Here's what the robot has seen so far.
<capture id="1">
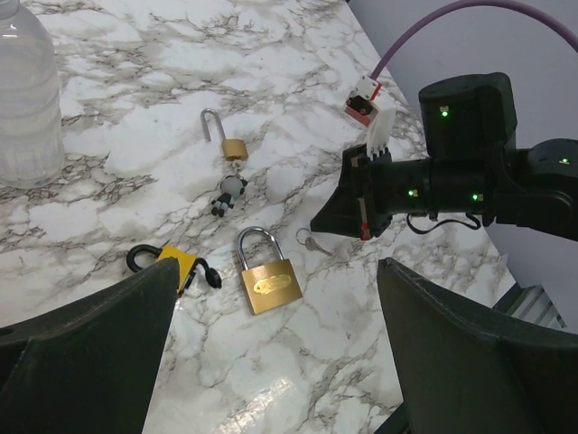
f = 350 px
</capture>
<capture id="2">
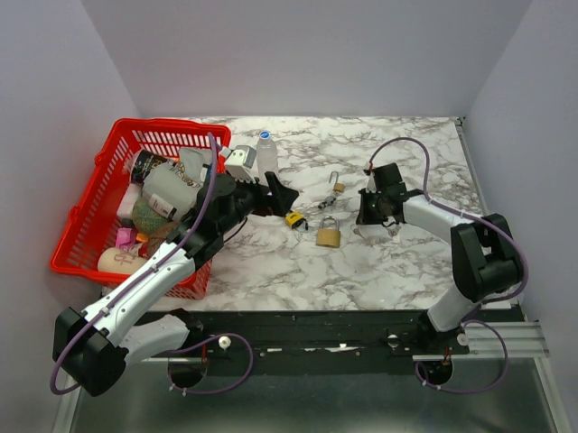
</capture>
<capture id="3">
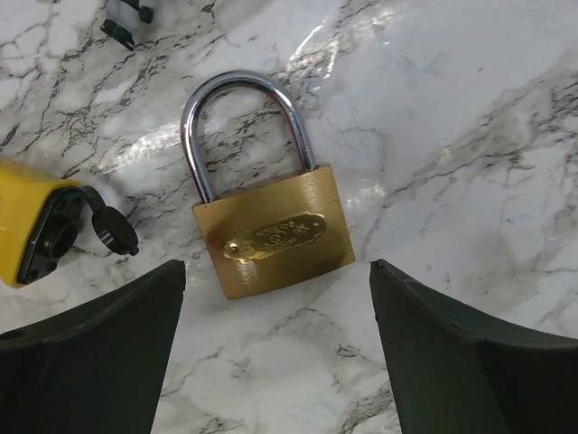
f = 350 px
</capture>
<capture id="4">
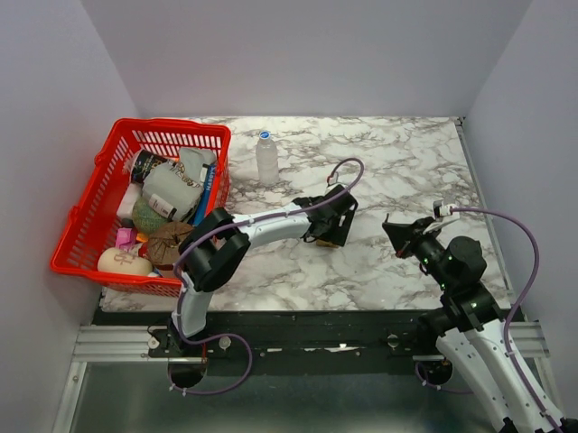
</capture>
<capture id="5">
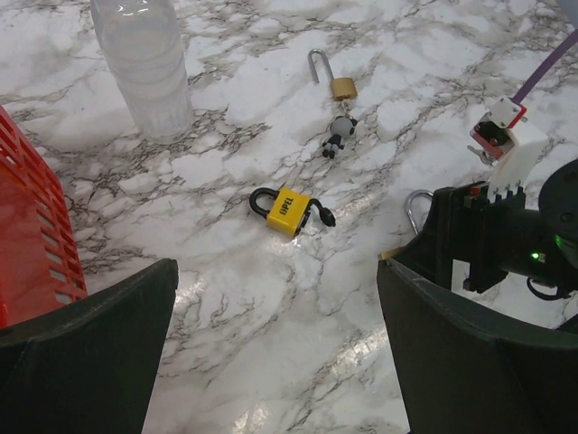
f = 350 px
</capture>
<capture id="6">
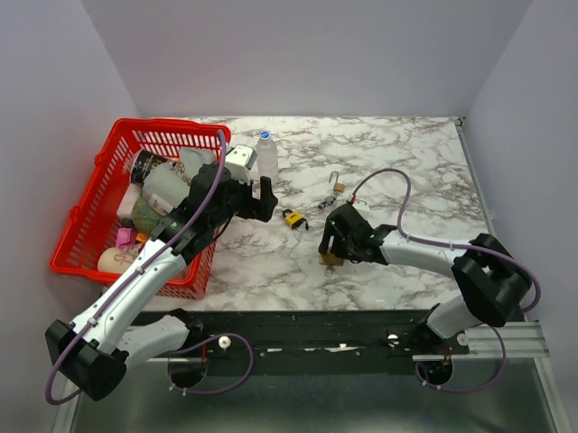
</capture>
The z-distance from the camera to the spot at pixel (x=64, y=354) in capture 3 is 70mm.
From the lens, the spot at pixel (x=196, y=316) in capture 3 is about 190mm away.
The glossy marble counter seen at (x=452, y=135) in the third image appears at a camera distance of 174mm.
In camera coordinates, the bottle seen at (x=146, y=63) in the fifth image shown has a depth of 278mm.
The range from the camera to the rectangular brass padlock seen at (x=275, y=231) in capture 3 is 162mm.
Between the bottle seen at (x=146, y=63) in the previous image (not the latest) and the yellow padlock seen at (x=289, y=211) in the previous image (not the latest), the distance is 190mm.
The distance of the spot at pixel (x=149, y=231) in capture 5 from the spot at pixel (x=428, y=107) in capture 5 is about 393mm.
